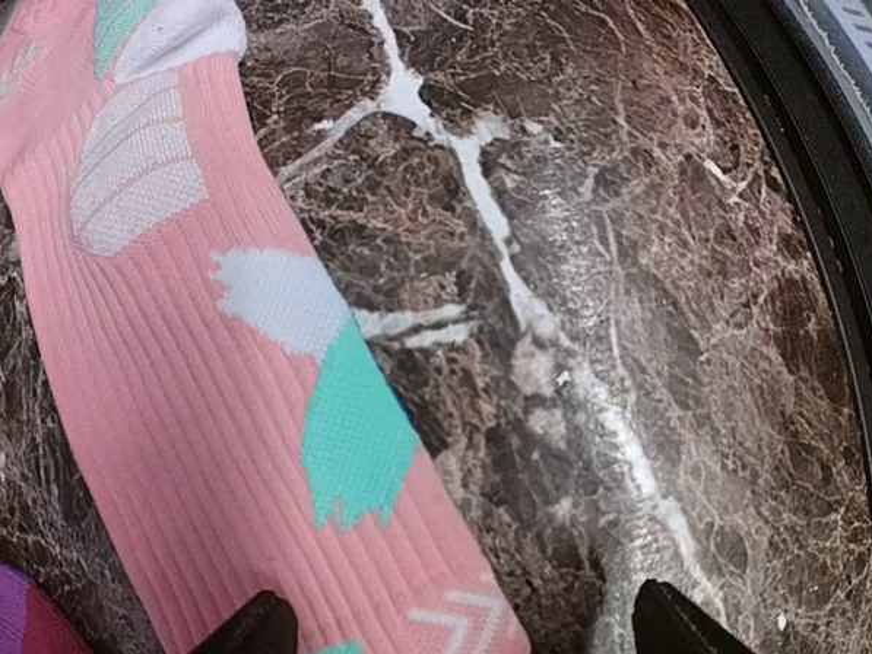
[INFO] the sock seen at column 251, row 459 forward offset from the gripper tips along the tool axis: 1.0 inches
